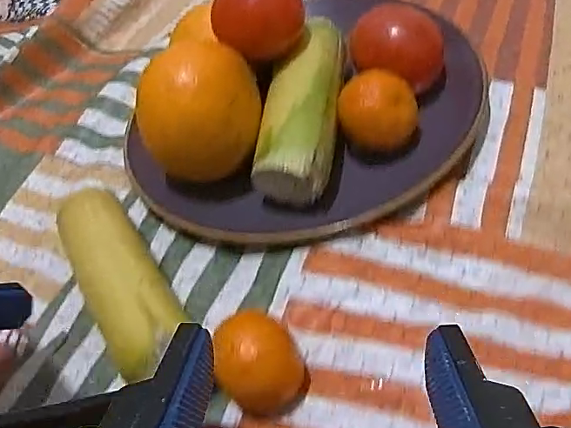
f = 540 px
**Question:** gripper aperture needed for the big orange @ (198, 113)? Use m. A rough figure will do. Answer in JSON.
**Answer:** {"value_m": 0.06}

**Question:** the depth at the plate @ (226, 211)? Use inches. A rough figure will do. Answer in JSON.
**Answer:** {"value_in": 9}

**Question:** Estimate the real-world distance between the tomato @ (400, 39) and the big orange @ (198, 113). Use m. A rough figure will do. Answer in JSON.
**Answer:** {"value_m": 0.10}

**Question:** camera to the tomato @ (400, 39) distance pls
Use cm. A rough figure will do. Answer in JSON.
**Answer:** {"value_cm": 25}

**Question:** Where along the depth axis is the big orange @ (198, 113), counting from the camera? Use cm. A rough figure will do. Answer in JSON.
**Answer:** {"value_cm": 22}

